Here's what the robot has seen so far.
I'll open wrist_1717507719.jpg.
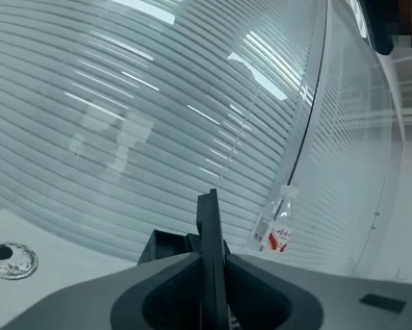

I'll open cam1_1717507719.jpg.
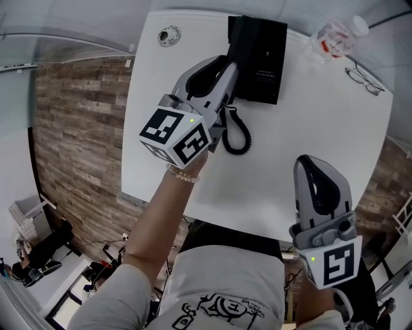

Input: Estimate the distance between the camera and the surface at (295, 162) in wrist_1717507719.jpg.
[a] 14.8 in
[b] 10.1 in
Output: a
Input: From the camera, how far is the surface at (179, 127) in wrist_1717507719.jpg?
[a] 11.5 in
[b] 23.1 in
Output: a
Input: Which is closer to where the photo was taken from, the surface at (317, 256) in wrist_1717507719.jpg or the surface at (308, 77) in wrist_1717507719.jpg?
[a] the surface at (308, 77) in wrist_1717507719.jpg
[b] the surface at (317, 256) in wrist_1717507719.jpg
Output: a
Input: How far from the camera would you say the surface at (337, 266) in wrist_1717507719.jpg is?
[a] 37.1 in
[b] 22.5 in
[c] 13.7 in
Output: b
